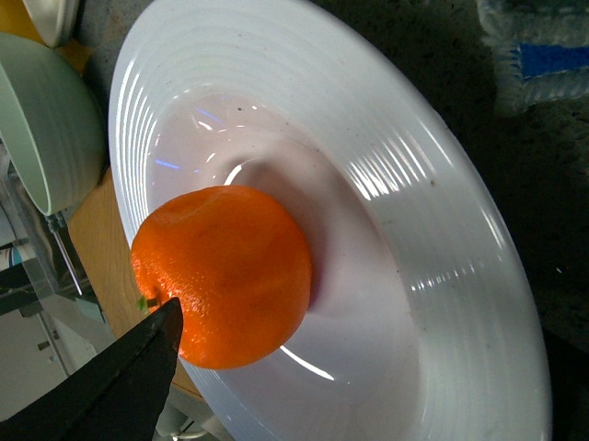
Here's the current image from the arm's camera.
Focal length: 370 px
The orange near (x=219, y=248) sits 43 mm from the gripper's fingertips.
Lining my fingers up with the white plate near (x=398, y=312) takes a sideways move of 27 mm right.
The axial distance from the jaws to the white plate near (x=398, y=312) is 18 mm.
In the eye-in-hand camera, the up/down gap between the gripper's aim and the white plate near (x=398, y=312) is 19 mm down.
